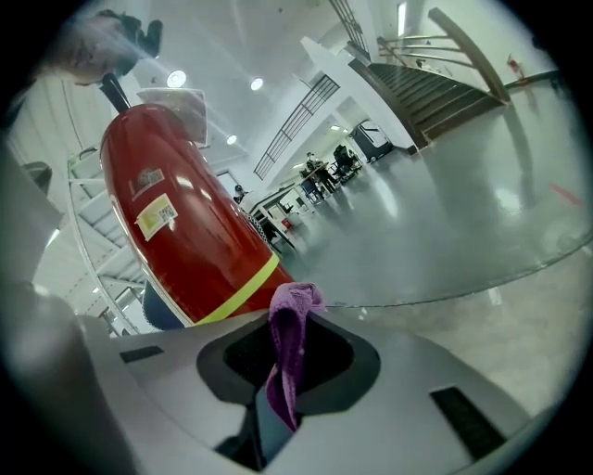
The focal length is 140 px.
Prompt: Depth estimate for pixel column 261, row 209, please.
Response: 6.6 ft.

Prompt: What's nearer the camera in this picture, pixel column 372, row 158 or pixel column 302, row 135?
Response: Pixel column 372, row 158.

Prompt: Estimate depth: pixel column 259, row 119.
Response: 16.0 ft.

